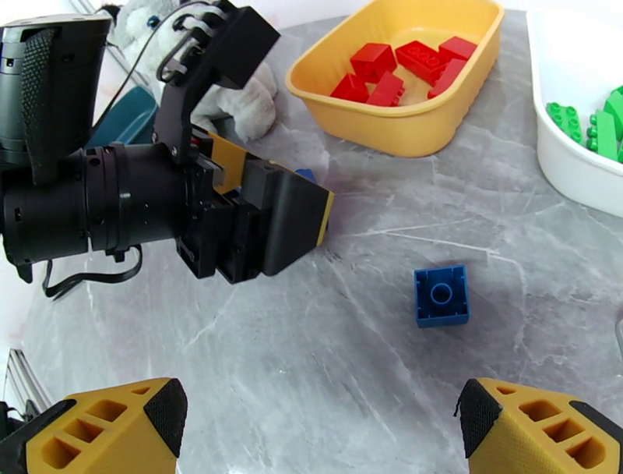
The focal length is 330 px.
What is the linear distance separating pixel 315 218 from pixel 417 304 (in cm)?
7.8

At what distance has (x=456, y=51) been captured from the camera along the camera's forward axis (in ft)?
0.849

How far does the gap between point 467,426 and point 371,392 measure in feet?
0.360

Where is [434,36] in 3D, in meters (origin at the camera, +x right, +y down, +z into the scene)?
(0.143, -0.252, 0.329)

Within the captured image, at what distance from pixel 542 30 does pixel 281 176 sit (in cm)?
33.5

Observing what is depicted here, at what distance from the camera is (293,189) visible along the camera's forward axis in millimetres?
162

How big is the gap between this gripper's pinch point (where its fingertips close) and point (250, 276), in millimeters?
100

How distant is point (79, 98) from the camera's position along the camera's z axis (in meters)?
0.094

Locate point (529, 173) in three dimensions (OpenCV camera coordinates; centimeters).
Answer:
(16.5, -5.1, 21.4)

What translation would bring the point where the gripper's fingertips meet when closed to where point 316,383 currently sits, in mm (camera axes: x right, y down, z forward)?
(-4, 46, 112)

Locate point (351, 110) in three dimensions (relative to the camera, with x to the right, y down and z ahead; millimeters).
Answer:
(23, -92, 223)

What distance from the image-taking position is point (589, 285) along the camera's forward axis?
16.0cm

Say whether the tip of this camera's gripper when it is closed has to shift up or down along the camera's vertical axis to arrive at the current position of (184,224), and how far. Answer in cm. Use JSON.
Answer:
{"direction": "up", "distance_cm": 5.7}

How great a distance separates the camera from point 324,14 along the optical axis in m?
0.458

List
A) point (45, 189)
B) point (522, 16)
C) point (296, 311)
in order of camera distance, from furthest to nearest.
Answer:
point (522, 16)
point (296, 311)
point (45, 189)

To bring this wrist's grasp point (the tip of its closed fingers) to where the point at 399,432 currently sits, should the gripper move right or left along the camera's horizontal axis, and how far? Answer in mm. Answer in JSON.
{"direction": "right", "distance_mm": 46}

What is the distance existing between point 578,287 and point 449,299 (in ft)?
0.323

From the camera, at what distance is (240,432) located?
201 millimetres

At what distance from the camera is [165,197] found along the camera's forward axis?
0.501 feet

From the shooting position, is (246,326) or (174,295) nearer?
(246,326)

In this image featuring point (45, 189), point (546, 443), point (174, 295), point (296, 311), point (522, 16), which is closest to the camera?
point (546, 443)

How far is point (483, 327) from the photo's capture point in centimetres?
18.0

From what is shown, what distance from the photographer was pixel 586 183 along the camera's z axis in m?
0.158

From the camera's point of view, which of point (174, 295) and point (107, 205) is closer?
point (107, 205)

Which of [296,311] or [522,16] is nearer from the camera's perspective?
[296,311]

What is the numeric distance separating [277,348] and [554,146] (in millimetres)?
236

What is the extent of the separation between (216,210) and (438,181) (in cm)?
17.0
